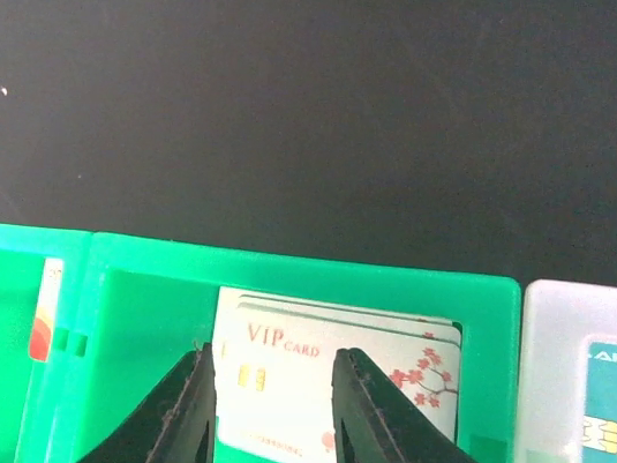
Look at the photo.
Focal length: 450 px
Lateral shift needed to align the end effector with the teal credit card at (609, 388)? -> Right: 60 mm
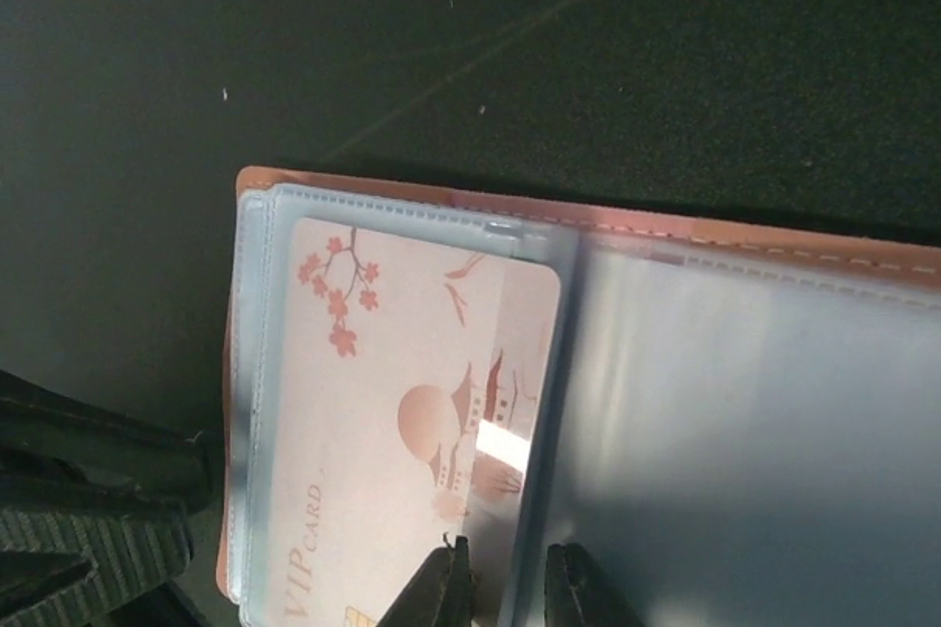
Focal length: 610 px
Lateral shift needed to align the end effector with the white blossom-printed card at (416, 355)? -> Left: 15 mm
